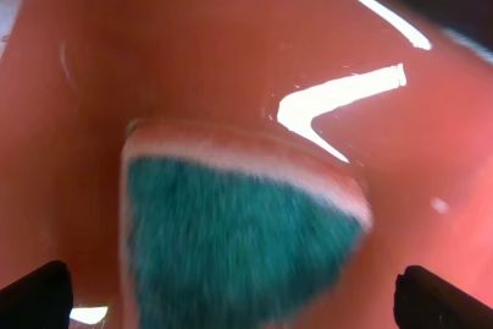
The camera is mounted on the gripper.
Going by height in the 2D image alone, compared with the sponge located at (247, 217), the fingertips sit lower.
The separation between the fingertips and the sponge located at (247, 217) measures 2.5 cm.
